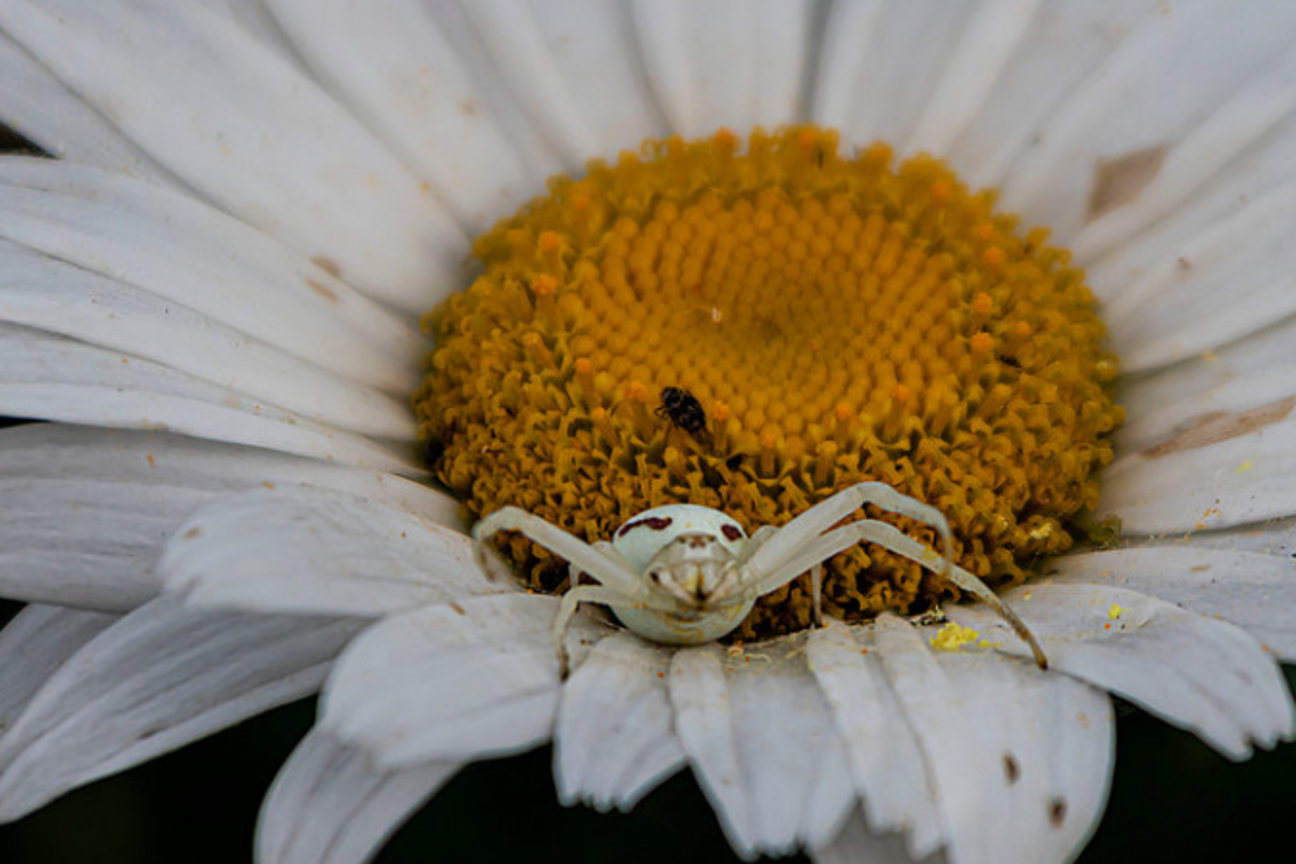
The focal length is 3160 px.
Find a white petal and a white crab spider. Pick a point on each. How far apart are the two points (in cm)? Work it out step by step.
White petal: pixel (62, 387), depth: about 9.1 cm
White crab spider: pixel (723, 566), depth: about 9.2 cm
Offset in the image plane: about 2.0 cm
Depth offset = 9.2 - 9.1 = 0.1 cm
Distance = sqrt(offset in the image plane^2 + depth offset^2) = sqrt(2.0^2 + 0.1^2) = 2.0 cm
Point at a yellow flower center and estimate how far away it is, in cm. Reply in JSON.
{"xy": [773, 358], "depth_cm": 10.4}
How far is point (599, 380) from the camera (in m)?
0.10
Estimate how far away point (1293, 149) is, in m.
0.11
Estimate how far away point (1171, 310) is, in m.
0.11
